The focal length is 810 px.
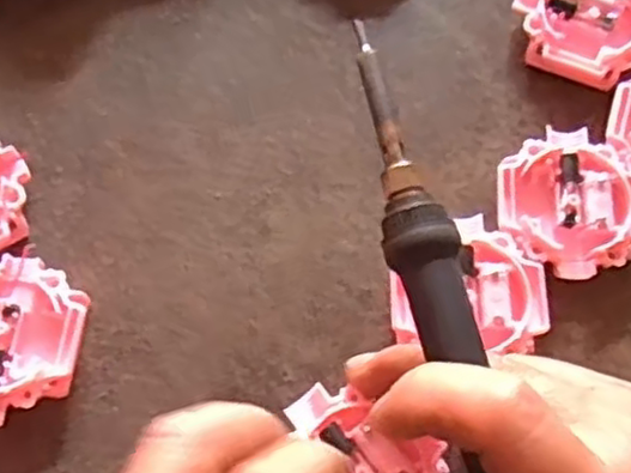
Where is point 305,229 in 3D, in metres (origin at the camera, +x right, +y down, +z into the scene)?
(-0.004, -0.003, 0.301)

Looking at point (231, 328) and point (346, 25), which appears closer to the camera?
point (231, 328)

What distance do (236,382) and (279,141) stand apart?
9.3cm

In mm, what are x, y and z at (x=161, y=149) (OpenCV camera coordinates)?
(-60, -34, 307)

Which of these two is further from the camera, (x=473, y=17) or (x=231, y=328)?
(x=473, y=17)

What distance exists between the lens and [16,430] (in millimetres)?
274

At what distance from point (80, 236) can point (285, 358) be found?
0.09m

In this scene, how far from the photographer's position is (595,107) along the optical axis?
31.5cm

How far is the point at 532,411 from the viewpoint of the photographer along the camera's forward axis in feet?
0.65

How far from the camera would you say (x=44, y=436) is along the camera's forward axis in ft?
0.90

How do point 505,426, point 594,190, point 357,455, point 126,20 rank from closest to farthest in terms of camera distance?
point 505,426 → point 357,455 → point 594,190 → point 126,20

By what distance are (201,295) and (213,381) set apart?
0.03 metres

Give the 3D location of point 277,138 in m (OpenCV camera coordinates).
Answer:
(-0.015, -0.038, 0.311)

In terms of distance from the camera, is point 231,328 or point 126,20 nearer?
point 231,328

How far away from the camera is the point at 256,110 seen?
314 mm

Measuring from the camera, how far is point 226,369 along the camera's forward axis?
281 mm

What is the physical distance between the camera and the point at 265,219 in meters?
0.30

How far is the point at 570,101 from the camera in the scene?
317mm

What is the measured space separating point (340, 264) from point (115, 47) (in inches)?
5.02

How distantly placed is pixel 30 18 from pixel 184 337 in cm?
15.1

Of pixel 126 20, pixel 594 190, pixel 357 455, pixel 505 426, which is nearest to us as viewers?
pixel 505 426

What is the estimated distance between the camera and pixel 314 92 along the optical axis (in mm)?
318
